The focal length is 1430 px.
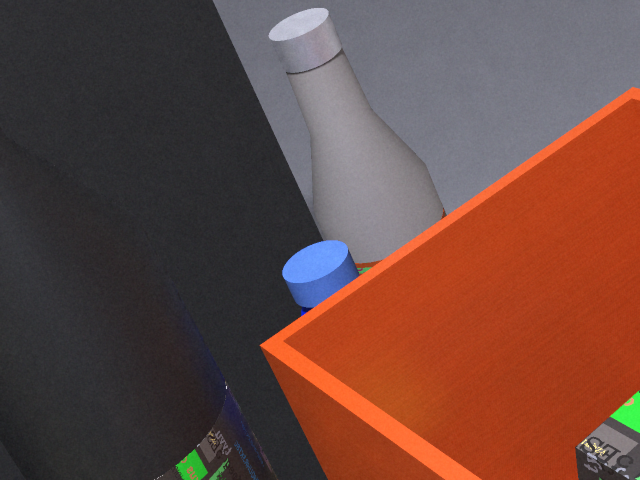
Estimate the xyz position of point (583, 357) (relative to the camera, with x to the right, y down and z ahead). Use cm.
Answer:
(11.7, 5.2, 63.4)

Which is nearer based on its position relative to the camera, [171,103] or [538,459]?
[538,459]

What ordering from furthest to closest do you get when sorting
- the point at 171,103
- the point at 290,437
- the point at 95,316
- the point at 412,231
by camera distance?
the point at 290,437 → the point at 171,103 → the point at 412,231 → the point at 95,316

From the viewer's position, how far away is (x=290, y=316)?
100.3cm

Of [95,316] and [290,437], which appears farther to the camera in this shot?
[290,437]

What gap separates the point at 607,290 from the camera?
63.0 cm

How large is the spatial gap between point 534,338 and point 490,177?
210.0 cm

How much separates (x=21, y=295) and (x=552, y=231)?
230 mm

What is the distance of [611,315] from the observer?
0.635 metres

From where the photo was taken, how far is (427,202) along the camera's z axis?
68.8 centimetres

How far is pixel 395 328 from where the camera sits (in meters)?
0.578

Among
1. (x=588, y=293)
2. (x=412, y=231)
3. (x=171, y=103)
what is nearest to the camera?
(x=588, y=293)

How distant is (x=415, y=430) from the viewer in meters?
0.598

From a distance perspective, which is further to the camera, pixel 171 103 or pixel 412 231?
pixel 171 103

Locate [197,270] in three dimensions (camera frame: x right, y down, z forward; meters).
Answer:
(-0.081, 0.020, 0.943)

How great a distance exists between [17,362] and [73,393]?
0.076 ft

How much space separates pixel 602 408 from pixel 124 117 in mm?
380

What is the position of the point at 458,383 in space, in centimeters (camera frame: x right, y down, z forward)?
(5.8, 6.1, 60.2)

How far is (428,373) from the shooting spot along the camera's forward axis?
59.3 cm

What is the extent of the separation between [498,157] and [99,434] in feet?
7.480

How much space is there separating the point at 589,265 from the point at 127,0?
386mm

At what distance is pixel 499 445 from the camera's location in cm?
62.3

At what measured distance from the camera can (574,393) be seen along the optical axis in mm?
637
